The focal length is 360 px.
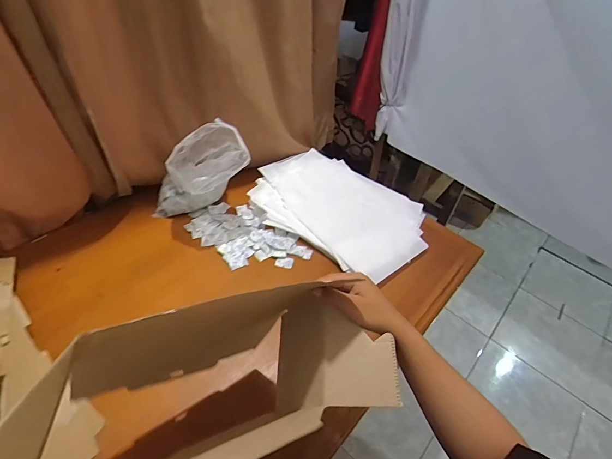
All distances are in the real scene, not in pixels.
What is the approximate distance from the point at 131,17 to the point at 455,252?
848 mm

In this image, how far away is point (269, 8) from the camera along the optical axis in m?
0.797

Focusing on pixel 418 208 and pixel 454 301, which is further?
pixel 454 301

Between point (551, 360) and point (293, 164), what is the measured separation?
4.218 ft

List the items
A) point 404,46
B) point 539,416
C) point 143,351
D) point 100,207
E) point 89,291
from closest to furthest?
1. point 143,351
2. point 89,291
3. point 100,207
4. point 404,46
5. point 539,416

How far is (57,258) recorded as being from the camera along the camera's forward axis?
0.817 meters

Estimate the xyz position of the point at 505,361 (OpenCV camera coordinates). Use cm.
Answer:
(82.3, 54.6, 147.7)

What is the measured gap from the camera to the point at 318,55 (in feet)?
3.597

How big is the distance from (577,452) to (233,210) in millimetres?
1390

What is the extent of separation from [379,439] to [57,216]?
1.221 metres

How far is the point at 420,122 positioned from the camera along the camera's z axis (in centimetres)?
124.1

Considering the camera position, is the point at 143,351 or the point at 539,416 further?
the point at 539,416

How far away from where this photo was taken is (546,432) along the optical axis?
123.5cm

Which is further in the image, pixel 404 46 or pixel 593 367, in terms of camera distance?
pixel 593 367

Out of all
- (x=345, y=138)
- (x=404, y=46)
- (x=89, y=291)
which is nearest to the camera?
(x=89, y=291)

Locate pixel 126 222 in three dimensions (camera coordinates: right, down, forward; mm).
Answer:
(-460, -19, 916)

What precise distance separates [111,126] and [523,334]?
1.649 m

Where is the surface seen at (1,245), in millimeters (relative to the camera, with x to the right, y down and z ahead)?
(-673, 34, 791)

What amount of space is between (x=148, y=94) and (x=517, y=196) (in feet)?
3.334

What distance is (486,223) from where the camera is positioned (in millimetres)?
1912

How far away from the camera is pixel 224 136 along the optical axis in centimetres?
78.6

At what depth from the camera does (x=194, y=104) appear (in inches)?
32.64

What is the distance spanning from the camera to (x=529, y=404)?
4.276 ft
